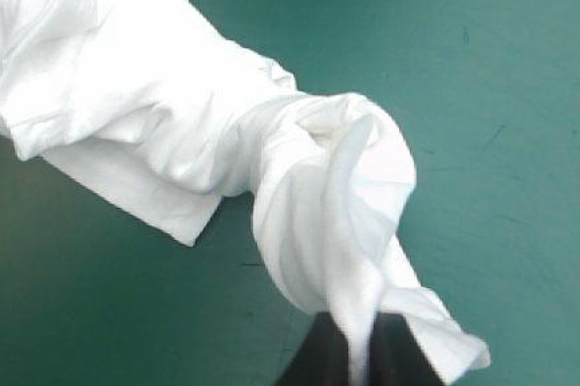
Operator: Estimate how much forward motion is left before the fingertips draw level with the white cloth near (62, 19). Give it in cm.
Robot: 14.4 cm
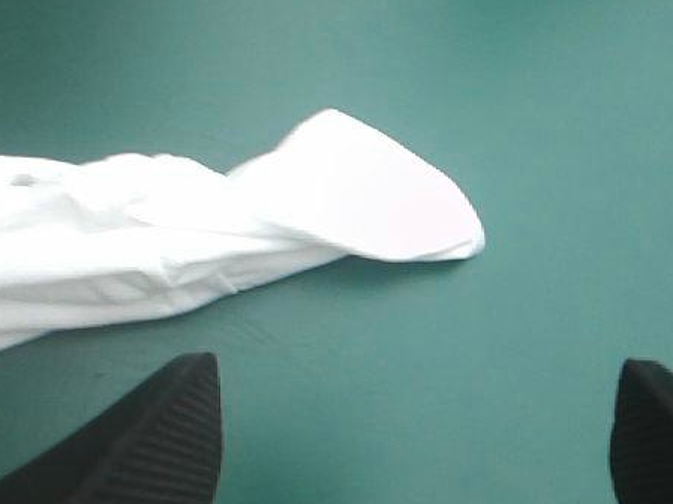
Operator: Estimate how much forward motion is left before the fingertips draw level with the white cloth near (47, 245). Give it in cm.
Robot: 21.7 cm
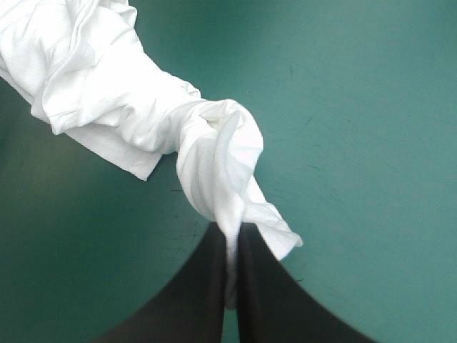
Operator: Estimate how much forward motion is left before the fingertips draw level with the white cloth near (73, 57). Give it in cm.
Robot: 14.4 cm
